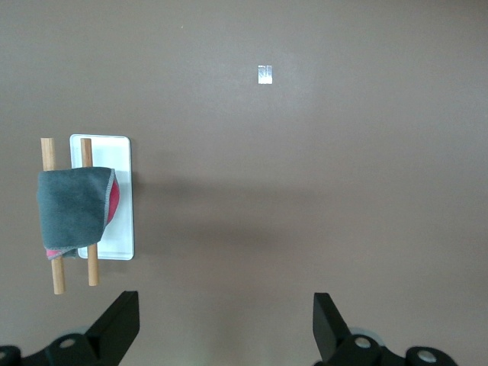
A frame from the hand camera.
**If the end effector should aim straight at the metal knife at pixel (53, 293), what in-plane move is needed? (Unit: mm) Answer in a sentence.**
I can't tell, because I don't see any metal knife.

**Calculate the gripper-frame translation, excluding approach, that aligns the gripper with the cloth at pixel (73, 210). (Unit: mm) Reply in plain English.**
244 mm left and 3 mm up to line up with the cloth at pixel (73, 210).

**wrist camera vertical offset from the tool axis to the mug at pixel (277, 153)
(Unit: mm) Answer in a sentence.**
There isn't a mug in this view.

